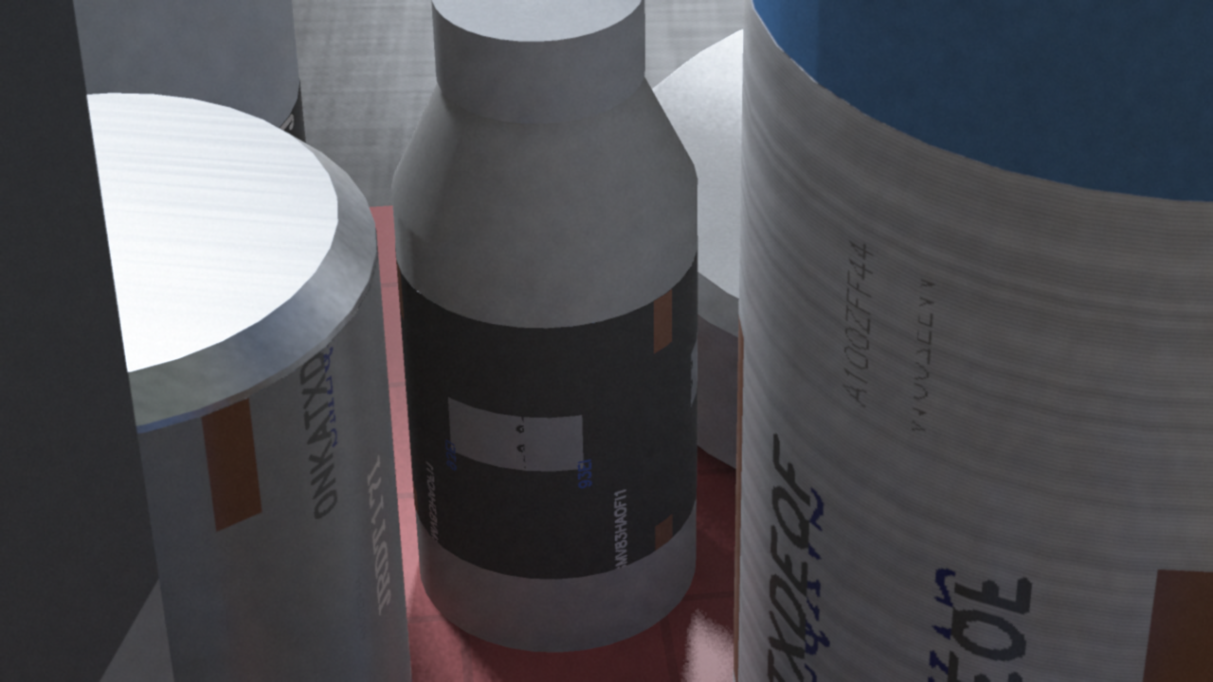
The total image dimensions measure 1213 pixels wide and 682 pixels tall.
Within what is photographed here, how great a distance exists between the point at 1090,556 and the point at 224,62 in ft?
0.514

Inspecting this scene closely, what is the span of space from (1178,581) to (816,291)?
4.5 centimetres

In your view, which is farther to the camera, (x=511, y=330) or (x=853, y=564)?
(x=511, y=330)

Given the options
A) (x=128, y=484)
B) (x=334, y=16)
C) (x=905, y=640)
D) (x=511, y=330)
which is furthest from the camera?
(x=334, y=16)

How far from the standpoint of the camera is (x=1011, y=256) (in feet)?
0.804

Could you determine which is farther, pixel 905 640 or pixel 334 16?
pixel 334 16

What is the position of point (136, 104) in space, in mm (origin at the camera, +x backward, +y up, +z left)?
(-317, 28, 55)

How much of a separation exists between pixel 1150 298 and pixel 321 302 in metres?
0.091

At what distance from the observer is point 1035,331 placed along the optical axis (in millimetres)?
248

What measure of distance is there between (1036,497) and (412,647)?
18.0 cm

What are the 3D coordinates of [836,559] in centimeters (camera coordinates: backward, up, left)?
(-28.1, -2.3, -2.4)

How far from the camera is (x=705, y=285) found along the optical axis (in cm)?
44.0

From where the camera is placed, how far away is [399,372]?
48.0cm

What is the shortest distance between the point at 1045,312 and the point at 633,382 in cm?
15.1

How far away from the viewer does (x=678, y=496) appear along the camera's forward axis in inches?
16.32

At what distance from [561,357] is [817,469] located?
0.367ft

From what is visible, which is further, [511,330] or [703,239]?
[703,239]

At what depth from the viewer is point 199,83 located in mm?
365

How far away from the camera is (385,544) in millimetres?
313

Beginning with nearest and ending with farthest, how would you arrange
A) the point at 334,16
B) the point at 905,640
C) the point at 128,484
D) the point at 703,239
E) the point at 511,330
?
the point at 128,484 → the point at 905,640 → the point at 511,330 → the point at 703,239 → the point at 334,16

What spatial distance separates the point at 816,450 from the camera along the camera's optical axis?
27.7cm

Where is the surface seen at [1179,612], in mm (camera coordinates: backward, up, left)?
(-263, -27, -56)

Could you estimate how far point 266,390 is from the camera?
0.280 meters
